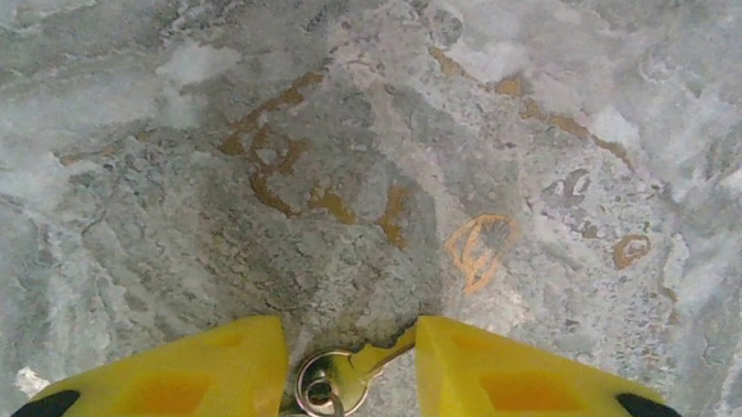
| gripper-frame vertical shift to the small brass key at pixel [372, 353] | Down 0.005 meters |
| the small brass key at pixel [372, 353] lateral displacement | Right 0.005 meters |
